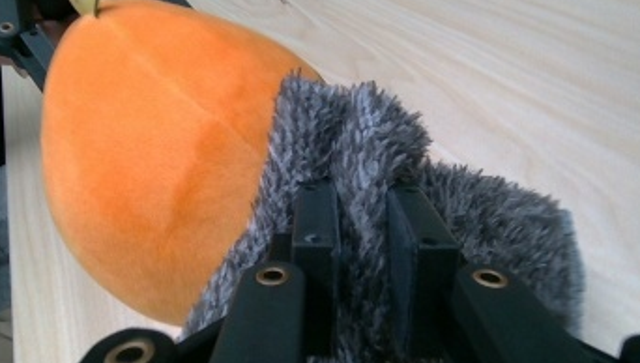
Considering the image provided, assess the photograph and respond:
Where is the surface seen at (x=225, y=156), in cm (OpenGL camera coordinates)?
(-2.3, 0.6, -9.8)

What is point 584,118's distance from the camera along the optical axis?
20.7 centimetres

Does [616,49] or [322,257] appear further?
[616,49]

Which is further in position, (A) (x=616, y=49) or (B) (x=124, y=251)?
(A) (x=616, y=49)

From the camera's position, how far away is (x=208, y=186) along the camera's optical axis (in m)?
0.10

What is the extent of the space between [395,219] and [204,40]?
0.08m

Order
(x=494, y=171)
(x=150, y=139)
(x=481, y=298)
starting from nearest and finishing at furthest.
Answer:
(x=481, y=298) → (x=150, y=139) → (x=494, y=171)

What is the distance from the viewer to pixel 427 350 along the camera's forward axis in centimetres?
7.6

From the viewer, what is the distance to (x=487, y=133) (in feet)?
0.70

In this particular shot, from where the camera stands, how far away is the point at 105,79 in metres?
0.12

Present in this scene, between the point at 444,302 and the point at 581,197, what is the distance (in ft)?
0.46

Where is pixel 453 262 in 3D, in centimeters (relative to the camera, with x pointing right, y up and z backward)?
(2.3, -1.4, -7.0)

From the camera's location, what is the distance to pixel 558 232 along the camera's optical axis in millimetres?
109

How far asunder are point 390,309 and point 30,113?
0.38 metres

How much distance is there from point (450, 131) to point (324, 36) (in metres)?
0.15

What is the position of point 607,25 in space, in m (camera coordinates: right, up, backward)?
(0.178, 0.097, -0.252)

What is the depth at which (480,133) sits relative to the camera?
0.21 metres

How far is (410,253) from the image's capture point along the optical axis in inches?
2.81

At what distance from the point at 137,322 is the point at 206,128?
0.12 metres

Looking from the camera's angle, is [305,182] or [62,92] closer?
[305,182]

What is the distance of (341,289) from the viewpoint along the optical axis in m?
0.08

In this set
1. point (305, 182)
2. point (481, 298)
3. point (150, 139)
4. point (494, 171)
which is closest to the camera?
point (481, 298)

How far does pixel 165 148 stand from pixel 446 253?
8.5 cm
